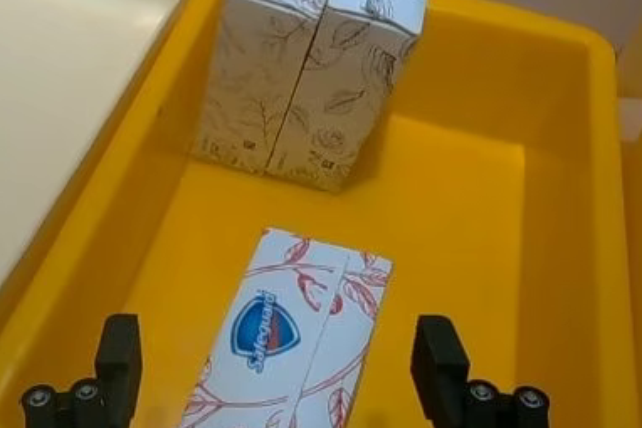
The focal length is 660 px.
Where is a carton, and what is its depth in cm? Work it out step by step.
Position in the image: (367, 36)
Edge pixels: (313, 44), (398, 75)
Apparent size = √((398 - 313)² + (75 - 44)²) = 90 px
True size ≈ 3.3 cm
Depth = focal length × true size / apparent size = 660 × 3.3 / 90 = 24.2 cm
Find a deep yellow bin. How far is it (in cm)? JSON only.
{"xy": [483, 187], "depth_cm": 31.7}
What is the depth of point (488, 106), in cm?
31.8
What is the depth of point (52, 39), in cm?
36.5
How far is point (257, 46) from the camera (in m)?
0.247
